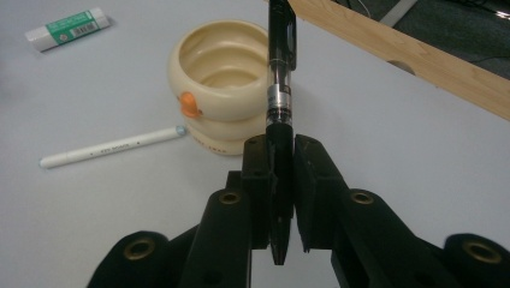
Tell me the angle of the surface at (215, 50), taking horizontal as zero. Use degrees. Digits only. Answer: 88
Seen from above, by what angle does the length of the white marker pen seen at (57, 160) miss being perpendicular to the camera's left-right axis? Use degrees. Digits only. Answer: 71
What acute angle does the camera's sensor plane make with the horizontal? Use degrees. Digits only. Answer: 28
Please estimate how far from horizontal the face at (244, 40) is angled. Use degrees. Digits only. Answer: 89
